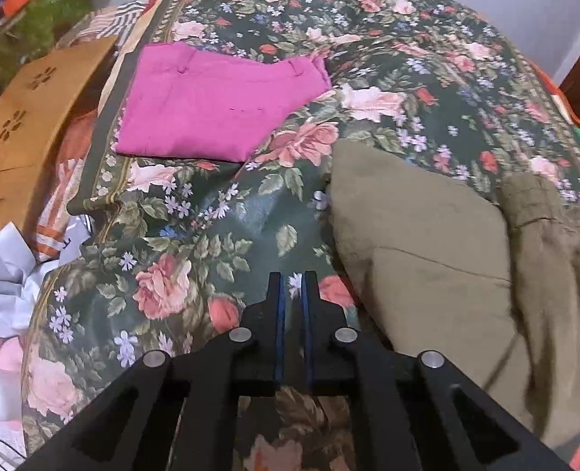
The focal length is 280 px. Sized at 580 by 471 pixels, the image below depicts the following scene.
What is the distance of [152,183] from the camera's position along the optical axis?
0.226 m

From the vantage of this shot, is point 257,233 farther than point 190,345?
Yes

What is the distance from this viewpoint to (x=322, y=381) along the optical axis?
6.9 centimetres

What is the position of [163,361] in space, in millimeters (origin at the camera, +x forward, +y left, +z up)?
(68, 36, -37)

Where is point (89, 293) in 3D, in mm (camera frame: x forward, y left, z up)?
(179, 161, -51)

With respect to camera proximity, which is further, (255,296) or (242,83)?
(242,83)

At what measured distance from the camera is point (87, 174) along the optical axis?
8.98 inches

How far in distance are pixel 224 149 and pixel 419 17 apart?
0.469 m

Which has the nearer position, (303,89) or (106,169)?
(106,169)

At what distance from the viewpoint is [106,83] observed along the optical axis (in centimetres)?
30.6

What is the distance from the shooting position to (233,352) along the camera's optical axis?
0.075m

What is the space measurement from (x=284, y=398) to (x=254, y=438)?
0.026m

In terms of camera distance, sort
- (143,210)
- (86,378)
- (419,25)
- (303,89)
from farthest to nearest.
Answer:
1. (419,25)
2. (303,89)
3. (143,210)
4. (86,378)

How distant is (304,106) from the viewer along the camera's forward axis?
221 mm

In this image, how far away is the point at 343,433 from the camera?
10.6 centimetres

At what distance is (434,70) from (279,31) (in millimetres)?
278

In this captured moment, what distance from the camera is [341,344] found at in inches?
3.07

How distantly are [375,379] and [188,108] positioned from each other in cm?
30.0

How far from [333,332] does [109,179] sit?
25.6 centimetres

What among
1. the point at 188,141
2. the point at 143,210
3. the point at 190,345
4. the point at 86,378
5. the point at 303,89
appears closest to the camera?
the point at 190,345

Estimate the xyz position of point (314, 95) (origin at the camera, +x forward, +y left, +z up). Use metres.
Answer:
(0.283, -0.027, 0.155)

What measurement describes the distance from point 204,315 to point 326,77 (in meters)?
0.281

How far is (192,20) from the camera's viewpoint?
328 millimetres
